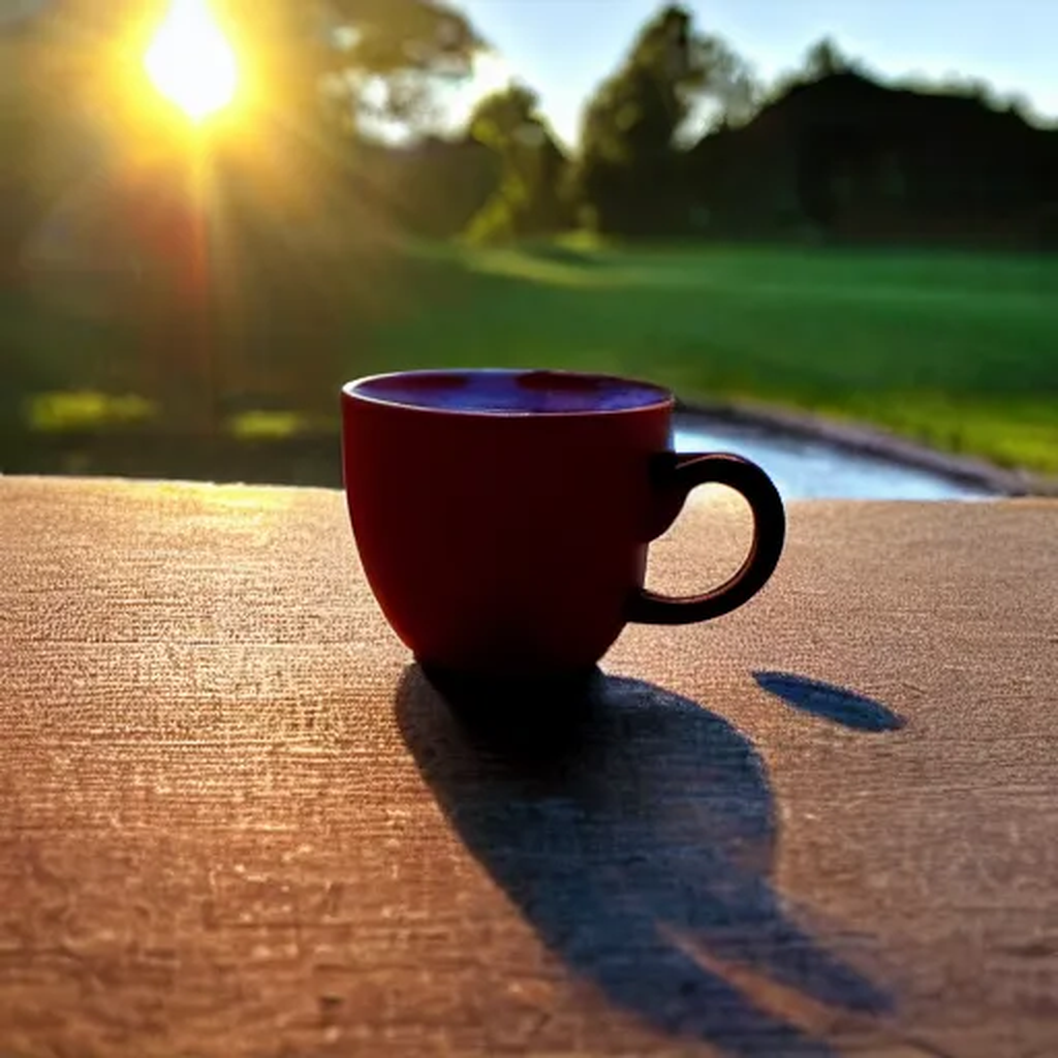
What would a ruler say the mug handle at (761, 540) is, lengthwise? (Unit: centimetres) 4.6cm, roughly.
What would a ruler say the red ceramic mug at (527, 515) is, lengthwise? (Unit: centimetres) 11.5cm, roughly.
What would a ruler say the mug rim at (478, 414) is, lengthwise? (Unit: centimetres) 9.1cm, roughly.
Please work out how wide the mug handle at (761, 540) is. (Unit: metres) Around 0.031m across.
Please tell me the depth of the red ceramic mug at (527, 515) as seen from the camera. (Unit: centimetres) The depth is 48.8cm.
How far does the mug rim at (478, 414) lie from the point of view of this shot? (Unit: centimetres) I'd say 48.4cm.
